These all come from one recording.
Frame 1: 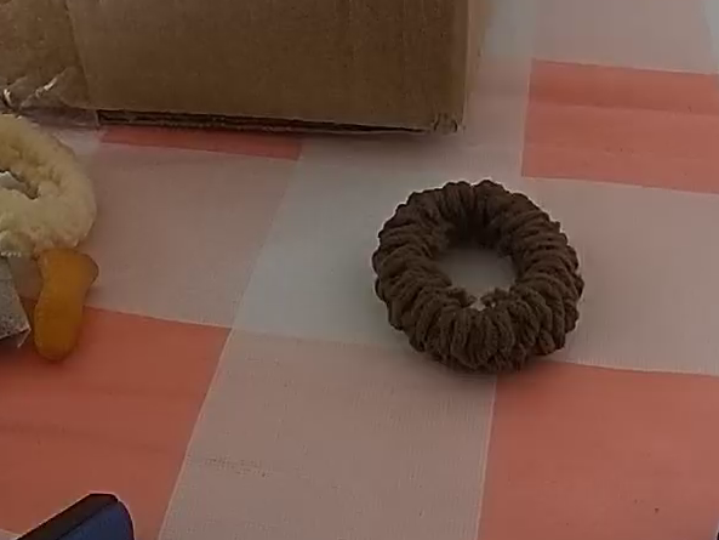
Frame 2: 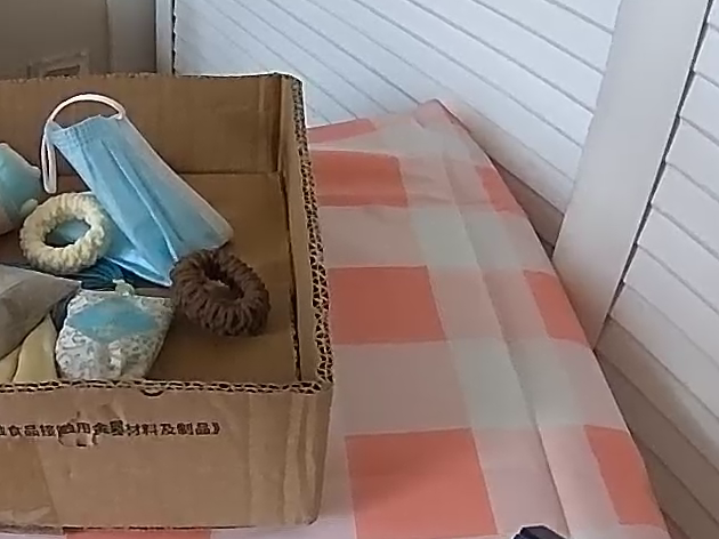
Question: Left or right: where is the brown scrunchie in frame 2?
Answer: Left.

